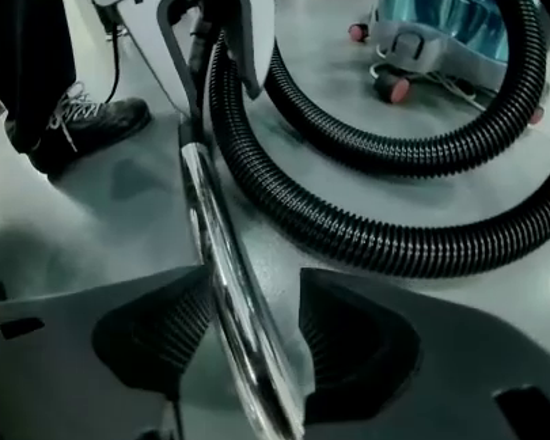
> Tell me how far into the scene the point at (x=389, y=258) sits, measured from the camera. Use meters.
0.147 meters.
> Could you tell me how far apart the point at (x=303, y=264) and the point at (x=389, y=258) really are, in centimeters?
7.2 centimeters.
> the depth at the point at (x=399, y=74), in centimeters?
22.3 centimeters.
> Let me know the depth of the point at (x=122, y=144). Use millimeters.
283 millimeters.
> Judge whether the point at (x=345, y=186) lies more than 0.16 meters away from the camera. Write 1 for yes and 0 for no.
1
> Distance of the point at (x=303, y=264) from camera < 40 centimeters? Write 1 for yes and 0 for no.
1
